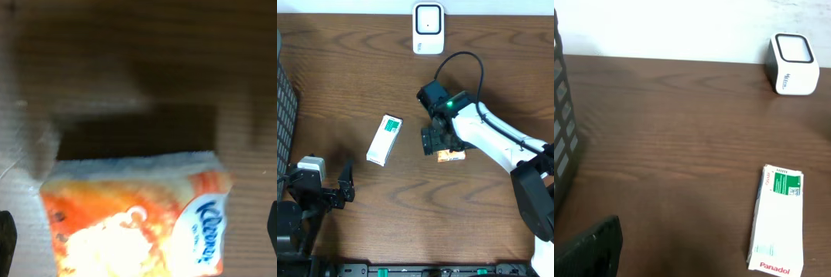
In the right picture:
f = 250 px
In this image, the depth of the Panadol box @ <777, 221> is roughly 265mm.
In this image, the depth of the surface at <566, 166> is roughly 301mm.
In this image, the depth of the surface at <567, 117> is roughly 292mm.
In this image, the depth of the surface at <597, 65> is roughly 555mm.
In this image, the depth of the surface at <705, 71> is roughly 557mm.
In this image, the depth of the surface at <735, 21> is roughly 537mm.
